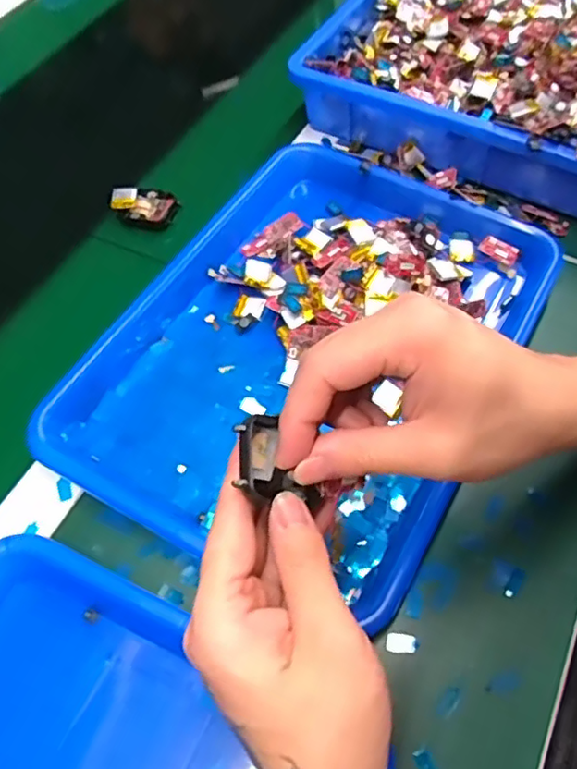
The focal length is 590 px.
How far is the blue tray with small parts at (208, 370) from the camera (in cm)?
41.5
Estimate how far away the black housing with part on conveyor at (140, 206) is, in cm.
50.1
